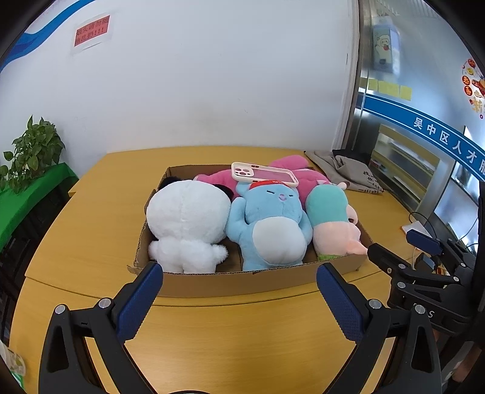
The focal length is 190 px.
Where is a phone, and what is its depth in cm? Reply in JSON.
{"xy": [243, 171], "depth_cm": 41.0}
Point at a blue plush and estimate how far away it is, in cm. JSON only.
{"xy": [270, 226], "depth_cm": 30.2}
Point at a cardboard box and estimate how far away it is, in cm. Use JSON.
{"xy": [228, 281], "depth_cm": 26.1}
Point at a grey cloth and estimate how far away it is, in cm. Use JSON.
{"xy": [339, 168], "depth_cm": 67.7}
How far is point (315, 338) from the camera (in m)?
0.238
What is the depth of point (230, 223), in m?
0.331
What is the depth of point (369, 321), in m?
0.057
